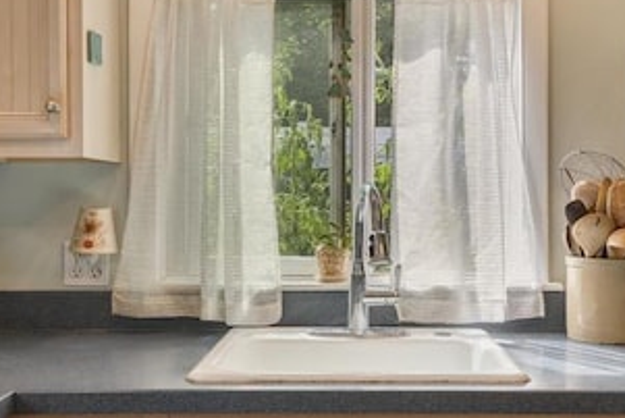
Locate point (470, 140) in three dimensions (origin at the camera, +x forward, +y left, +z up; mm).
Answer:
(2099, -407, 176)

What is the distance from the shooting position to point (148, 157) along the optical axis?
84.4 inches

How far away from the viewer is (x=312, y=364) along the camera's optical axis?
204 centimetres

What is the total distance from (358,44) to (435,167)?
1.31 feet

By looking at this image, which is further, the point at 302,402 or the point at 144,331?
the point at 144,331

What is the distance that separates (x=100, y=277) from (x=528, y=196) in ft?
3.72

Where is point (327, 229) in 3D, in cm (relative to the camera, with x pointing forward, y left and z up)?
(223, -4, -6)

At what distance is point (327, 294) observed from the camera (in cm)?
216

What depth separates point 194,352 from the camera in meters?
1.91

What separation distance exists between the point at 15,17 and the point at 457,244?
1.17 m

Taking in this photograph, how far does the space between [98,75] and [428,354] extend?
1050 mm

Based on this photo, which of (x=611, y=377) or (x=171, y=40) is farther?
(x=171, y=40)

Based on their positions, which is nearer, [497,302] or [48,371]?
[48,371]

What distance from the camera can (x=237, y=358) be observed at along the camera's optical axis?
1917 millimetres

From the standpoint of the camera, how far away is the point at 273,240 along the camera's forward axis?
2.11 meters

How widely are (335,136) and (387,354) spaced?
60 cm

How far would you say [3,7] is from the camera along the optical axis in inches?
73.6

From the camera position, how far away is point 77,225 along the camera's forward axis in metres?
2.15

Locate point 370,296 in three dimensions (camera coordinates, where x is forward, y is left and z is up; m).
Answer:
(2.11, -0.15, -0.22)

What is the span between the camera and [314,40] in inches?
88.0

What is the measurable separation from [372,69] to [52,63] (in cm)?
81
